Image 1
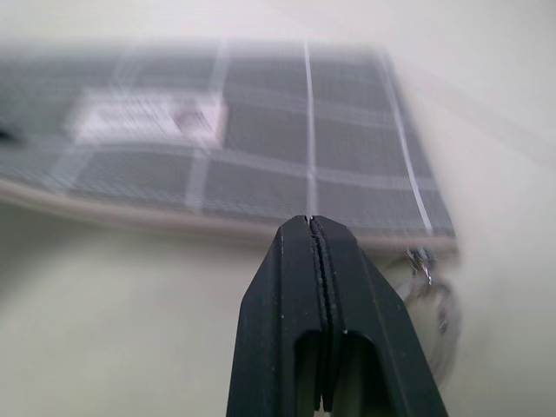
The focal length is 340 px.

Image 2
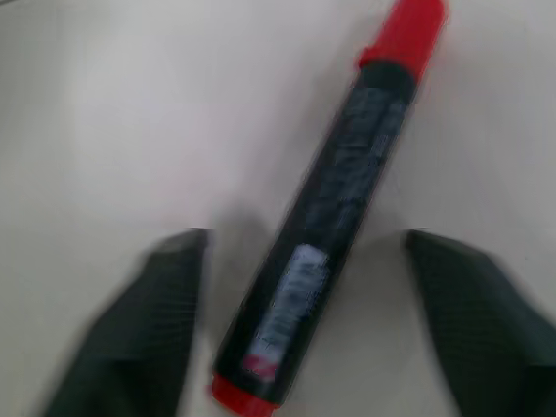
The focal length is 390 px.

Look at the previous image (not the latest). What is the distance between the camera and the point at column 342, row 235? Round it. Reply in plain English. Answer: Close to 8cm.
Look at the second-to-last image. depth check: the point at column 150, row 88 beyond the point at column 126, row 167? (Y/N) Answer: Y
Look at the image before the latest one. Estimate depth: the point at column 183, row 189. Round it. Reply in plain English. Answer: I'd say 11cm.
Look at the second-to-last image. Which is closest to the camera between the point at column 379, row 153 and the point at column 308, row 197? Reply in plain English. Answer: The point at column 308, row 197 is nearer the lens.
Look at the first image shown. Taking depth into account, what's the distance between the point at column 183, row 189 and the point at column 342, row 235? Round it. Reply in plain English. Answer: Looks like 6cm.
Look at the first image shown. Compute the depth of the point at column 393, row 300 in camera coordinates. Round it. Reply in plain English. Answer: About 6cm from the camera.
